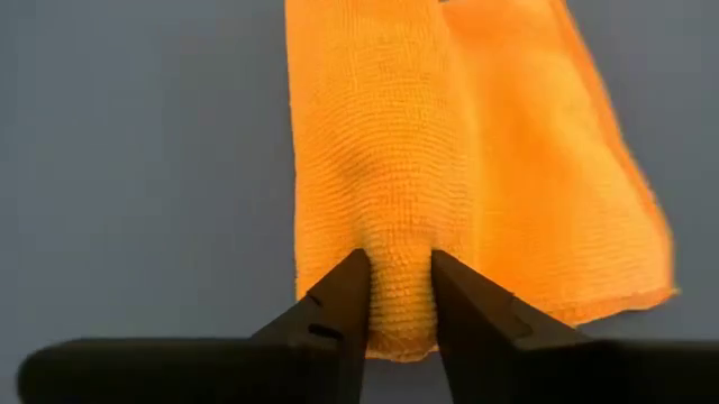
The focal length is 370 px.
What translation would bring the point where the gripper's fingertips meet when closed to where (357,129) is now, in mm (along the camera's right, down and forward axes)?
(-11, -41, 0)

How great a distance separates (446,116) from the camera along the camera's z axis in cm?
11.4

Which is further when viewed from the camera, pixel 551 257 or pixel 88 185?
pixel 88 185

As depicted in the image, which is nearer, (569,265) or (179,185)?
(569,265)

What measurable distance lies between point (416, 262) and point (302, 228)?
0.04 metres

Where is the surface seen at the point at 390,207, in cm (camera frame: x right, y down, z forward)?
(0.8, 0.1, 10.1)

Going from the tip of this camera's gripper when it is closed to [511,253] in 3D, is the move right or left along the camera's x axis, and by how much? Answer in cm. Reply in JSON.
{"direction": "right", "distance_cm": 3.9}

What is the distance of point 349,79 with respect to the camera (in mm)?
115

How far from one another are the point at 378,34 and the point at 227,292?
0.354 feet

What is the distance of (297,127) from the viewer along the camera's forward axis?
0.12m

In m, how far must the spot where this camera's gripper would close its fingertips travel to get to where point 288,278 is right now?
0.05

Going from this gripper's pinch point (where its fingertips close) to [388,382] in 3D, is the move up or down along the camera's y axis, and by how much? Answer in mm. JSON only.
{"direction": "down", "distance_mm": 42}

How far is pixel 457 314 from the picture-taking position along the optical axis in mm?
78

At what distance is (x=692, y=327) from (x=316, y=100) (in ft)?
0.48

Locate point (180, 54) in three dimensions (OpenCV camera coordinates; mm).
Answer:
(-102, -85, 204)

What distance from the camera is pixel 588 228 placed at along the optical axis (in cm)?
12.0

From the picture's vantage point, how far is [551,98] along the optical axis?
0.14 metres

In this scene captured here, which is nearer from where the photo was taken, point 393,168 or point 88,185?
point 393,168

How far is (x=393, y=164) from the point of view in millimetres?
104

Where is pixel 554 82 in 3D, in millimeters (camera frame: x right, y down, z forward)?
(74, -46, 137)

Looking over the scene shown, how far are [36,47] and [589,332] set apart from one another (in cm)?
31.8

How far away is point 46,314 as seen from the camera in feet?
0.45

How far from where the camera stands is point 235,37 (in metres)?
0.21

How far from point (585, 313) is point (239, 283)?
121mm

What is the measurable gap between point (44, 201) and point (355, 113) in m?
0.15
